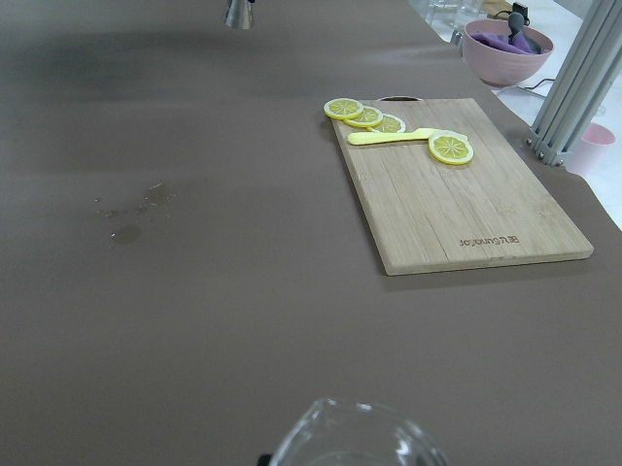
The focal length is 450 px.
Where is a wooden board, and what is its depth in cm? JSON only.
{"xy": [482, 213], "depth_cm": 52.3}
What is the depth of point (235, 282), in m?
0.45
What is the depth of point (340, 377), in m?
0.38
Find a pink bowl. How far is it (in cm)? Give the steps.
Pixel: (501, 68)
Edges: (462, 42), (542, 65)
Size in the image = √((542 − 462)² + (65 − 42)²) = 83 px
True size ≈ 17.3 cm
Distance = focal length × true size / size in the image = 450 × 17.3 / 83 = 93.8 cm
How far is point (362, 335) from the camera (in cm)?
41.4
